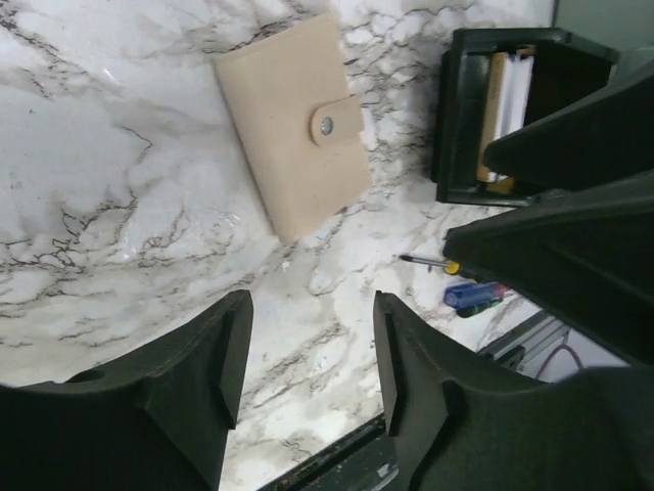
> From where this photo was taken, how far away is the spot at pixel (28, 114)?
152 mm
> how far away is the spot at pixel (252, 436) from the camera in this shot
279 mm
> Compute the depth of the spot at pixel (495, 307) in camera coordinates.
510 mm
